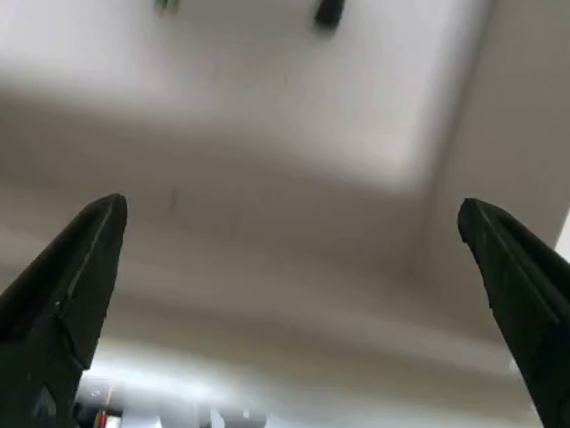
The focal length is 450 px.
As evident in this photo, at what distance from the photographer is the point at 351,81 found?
322 millimetres

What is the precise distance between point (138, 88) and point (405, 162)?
19.7 centimetres

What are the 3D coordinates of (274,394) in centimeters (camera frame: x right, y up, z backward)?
(-0.4, -7.1, -17.5)

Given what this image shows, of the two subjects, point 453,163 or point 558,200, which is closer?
point 558,200

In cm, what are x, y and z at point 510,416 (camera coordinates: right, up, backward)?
(9.6, -8.6, -19.3)

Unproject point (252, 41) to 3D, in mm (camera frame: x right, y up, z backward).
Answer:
(-23, 120, -312)

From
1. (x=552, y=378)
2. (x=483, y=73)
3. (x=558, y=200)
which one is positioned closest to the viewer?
(x=552, y=378)

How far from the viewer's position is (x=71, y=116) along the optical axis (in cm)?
30.9

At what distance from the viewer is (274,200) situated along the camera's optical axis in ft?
1.080

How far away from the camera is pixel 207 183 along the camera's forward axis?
1.059 feet

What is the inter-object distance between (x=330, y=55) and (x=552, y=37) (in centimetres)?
13.7

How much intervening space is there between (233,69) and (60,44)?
12.0 centimetres

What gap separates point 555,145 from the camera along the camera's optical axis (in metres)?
0.209

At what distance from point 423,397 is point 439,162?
0.177 meters

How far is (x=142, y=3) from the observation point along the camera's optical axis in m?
0.303

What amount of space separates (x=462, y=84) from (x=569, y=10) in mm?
89

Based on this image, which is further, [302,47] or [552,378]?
[302,47]

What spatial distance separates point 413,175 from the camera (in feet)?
1.076

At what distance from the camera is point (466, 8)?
1.020 feet

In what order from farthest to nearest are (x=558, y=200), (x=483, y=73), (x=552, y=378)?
(x=483, y=73) > (x=558, y=200) > (x=552, y=378)

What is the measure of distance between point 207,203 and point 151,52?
112 mm

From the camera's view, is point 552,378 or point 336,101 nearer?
point 552,378

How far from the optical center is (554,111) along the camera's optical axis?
0.708ft
